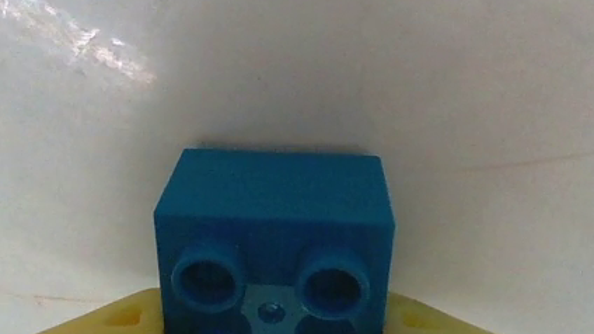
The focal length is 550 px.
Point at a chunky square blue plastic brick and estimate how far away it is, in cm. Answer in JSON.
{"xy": [276, 240], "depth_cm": 7.4}
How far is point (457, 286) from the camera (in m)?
0.10
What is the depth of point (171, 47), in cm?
8.6
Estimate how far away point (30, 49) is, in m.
0.09
